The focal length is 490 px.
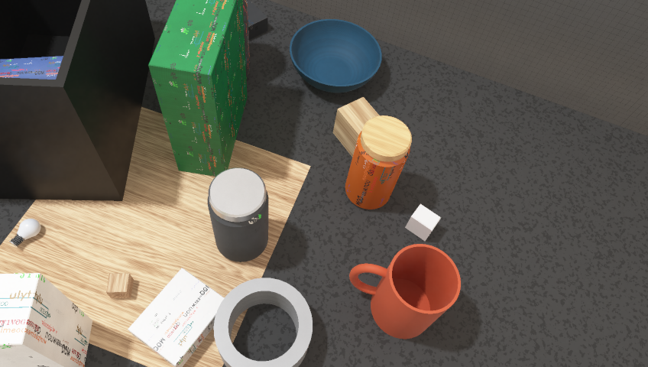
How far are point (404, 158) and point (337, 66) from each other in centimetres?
28.1

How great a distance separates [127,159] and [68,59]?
0.207 meters

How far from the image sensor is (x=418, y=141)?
0.743 m

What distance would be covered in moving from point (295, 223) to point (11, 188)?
354 mm

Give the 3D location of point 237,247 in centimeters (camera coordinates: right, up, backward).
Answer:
(-10.1, -7.4, -57.0)

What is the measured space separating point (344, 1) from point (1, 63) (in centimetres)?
57.6

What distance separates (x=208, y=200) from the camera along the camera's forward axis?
1.755ft

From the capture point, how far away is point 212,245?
624 millimetres

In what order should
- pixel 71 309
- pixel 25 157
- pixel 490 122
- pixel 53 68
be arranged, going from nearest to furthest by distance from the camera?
pixel 71 309, pixel 25 157, pixel 53 68, pixel 490 122

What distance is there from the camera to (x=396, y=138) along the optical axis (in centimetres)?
57.4

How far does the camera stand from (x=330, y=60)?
805 millimetres

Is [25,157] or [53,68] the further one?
[53,68]

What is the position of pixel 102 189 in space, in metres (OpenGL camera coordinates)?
(-0.278, -0.007, -0.615)

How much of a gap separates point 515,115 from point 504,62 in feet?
0.533

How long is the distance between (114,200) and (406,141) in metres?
0.383

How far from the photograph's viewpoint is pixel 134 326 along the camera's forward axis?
1.757 ft

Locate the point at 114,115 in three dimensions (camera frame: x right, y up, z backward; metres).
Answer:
(-0.257, 0.084, -0.601)

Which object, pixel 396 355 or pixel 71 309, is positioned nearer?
pixel 71 309

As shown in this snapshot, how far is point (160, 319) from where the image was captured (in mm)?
542

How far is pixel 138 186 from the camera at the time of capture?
656 millimetres

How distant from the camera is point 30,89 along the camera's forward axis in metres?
0.455

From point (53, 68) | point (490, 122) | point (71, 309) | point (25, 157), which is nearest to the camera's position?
point (71, 309)

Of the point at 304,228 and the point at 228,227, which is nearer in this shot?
the point at 228,227
